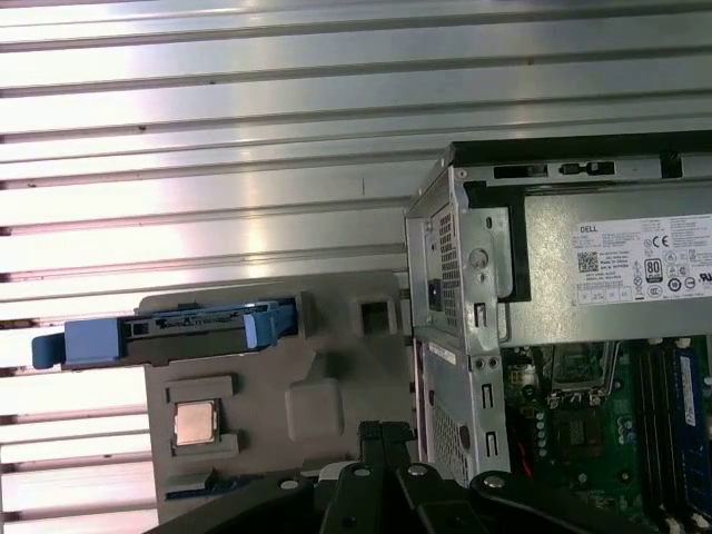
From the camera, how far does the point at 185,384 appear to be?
0.36 meters

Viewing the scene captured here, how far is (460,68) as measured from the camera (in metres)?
0.39

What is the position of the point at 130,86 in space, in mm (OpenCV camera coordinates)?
(-196, -164, 385)

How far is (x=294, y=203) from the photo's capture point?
38.2 cm

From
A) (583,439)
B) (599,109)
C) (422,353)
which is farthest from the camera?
(599,109)

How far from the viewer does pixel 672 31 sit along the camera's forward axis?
0.40 metres

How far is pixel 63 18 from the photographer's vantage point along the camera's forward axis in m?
0.39

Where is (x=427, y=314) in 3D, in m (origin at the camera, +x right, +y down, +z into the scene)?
(0.061, 0.034, 0.361)

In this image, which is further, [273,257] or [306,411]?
[273,257]

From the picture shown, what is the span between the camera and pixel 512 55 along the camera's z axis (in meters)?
0.39

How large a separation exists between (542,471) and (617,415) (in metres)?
0.08

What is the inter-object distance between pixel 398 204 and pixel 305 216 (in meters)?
0.08

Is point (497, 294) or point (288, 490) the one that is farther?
point (497, 294)

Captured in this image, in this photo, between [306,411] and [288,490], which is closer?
[288,490]

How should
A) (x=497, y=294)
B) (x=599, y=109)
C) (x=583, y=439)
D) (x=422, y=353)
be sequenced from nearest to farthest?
(x=497, y=294) → (x=422, y=353) → (x=583, y=439) → (x=599, y=109)

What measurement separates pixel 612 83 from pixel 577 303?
279 millimetres

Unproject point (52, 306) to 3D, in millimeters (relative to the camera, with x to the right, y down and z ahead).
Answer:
(-258, 29, 374)

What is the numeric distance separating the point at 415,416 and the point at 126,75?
0.39 m

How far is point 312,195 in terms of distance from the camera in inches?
15.05

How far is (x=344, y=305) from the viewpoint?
14.73 inches

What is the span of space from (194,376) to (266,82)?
0.852 feet

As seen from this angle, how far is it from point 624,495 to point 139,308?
0.43m

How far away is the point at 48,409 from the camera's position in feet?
1.22
